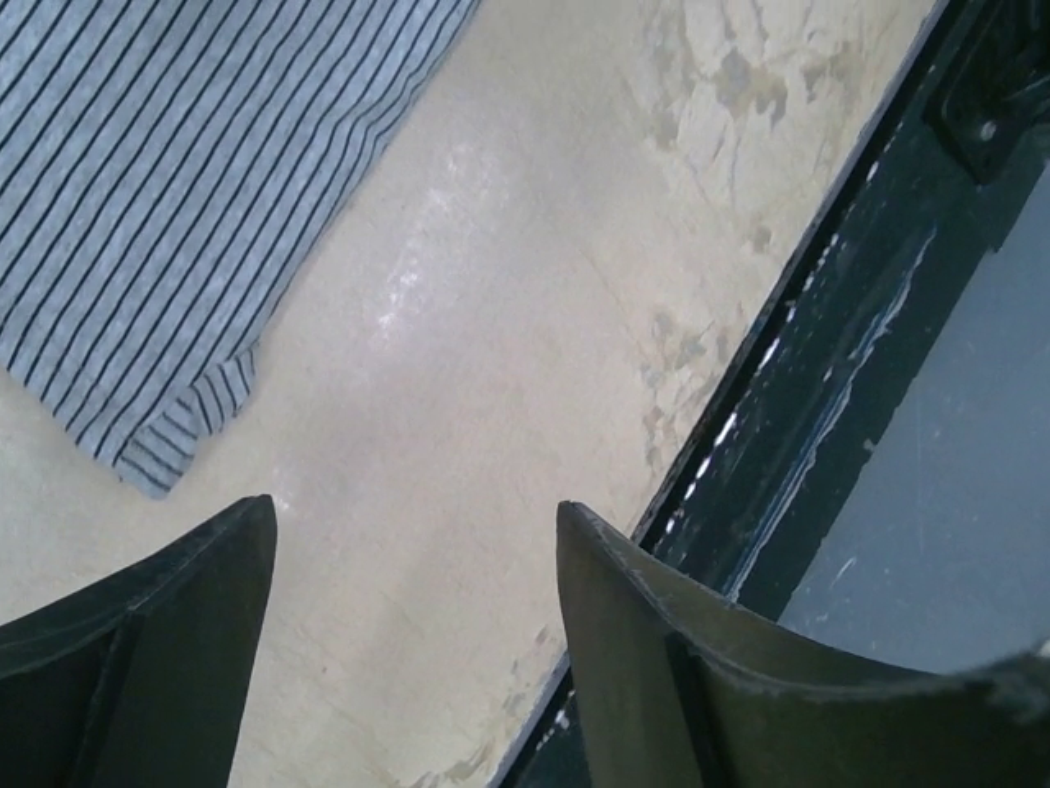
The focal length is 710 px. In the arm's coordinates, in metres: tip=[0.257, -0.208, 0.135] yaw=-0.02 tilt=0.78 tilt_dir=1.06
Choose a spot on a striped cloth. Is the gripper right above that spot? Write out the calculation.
Striped cloth: pixel (89, 160)
Going straight down, the gripper lands at: (284, 409)
Gap right in the picture ≈ -0.059 m
Gap up in the picture ≈ 0.084 m
Picture right, in the arm's axes = (cos(yaw), sin(yaw)) = (cos(-0.02), sin(-0.02)) = (1.000, -0.020)
Picture up, in the arm's axes = (-sin(yaw), cos(yaw)) = (0.020, 1.000)
Move = gap right × picture right + gap up × picture up = -0.059 × (1.000, -0.020) + 0.084 × (0.020, 1.000) = (-0.057, 0.085) m
Goal = tip + move = (0.257, -0.208) + (-0.057, 0.085) = (0.200, -0.123) m
Distance to move = √((-0.057)² + 0.085²) = 0.102 m
Lined up (within 0.02 m)? 0.102 ≥ 0.02, so no
